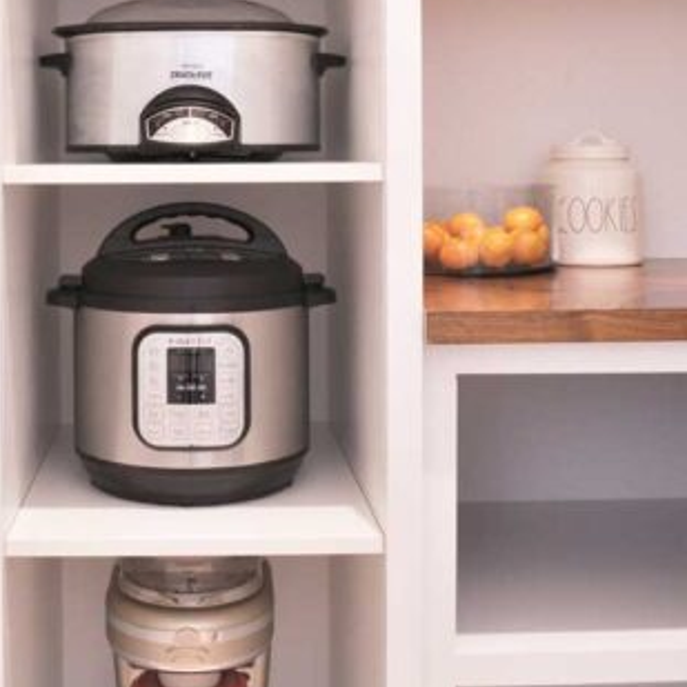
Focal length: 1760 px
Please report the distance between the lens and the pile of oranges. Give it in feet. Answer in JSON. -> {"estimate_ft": 7.5}
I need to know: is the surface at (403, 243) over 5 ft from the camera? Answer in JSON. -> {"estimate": true}
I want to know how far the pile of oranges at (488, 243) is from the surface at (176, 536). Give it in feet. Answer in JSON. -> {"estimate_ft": 1.9}
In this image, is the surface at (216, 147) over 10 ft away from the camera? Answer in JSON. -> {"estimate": false}
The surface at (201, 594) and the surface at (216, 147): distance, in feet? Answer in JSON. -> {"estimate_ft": 1.8}
